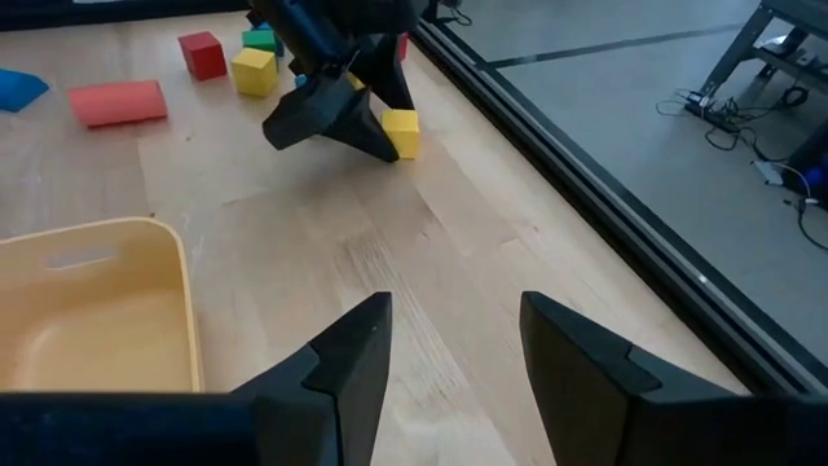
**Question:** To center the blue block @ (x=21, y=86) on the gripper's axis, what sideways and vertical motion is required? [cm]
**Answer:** 33.6 centimeters to the left; 5.0 centimeters up

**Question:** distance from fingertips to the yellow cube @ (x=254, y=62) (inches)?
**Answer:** About 14.0 inches

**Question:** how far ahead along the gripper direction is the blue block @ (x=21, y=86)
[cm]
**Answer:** About 26.6 centimeters

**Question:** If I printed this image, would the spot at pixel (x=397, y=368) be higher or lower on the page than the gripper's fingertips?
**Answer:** Lower

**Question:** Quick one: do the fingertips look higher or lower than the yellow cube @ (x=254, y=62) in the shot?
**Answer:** Lower

